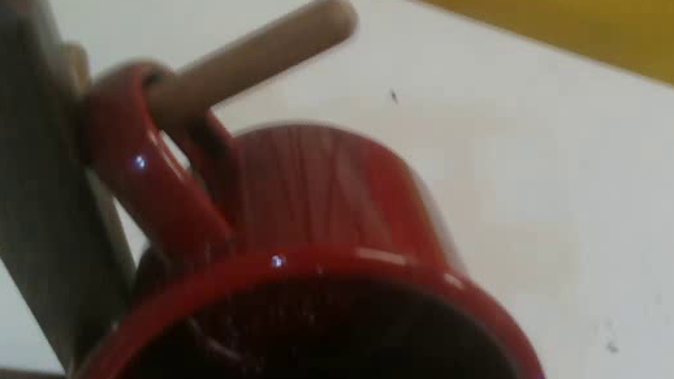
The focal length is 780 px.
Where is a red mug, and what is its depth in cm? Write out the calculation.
Pixel: (306, 261)
Edge pixels: (133, 308), (527, 339)
Apparent size = √((527 - 133)² + (339 - 308)²) = 395 px
True size ≈ 7.9 cm
Depth = focal length · true size / apparent size = 780 · 7.9 / 395 = 15.6 cm
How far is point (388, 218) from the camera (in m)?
0.169
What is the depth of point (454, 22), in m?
0.603
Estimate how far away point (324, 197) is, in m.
0.170
